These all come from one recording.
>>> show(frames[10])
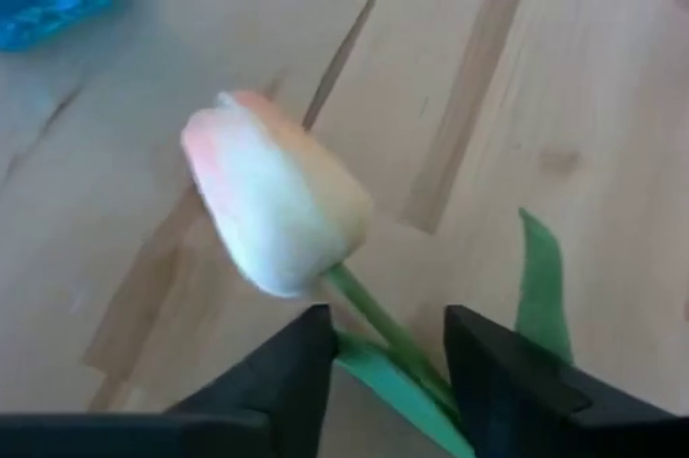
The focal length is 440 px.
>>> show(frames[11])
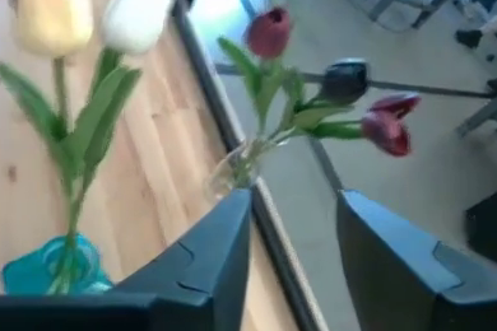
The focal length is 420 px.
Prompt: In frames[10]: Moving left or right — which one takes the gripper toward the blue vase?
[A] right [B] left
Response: [B] left

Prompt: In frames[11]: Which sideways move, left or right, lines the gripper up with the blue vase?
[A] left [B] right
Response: [A] left

